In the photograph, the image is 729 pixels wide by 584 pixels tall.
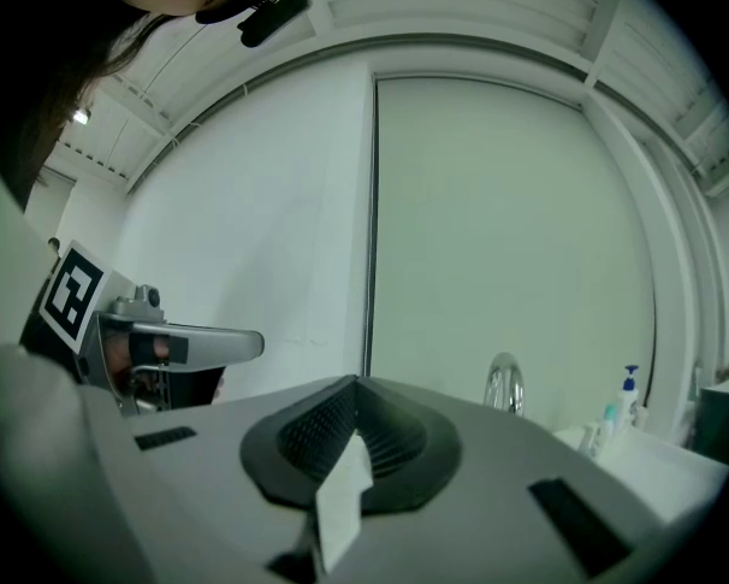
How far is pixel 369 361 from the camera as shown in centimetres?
52.1

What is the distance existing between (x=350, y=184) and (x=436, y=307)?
41.1 cm

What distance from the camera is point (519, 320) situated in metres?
0.435

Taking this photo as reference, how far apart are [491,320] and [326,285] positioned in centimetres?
46.4

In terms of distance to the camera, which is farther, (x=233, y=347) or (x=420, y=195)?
(x=420, y=195)

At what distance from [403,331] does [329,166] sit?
0.527 meters

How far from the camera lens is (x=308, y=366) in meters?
0.392

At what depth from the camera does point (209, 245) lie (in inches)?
21.52

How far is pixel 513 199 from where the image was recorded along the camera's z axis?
0.479 metres

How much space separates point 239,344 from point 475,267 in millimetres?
571

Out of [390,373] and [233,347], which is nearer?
[233,347]

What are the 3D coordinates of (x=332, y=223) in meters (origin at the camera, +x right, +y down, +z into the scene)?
(-0.079, -0.169, 0.429)

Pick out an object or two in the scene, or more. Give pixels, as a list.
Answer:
- faucet (504, 382)

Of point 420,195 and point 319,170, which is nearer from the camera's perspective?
point 319,170

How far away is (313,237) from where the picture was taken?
43.7 centimetres

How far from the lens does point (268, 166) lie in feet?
1.735

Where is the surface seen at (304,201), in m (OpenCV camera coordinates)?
(-0.166, -0.250, 0.461)

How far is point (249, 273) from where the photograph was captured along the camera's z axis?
0.474 metres
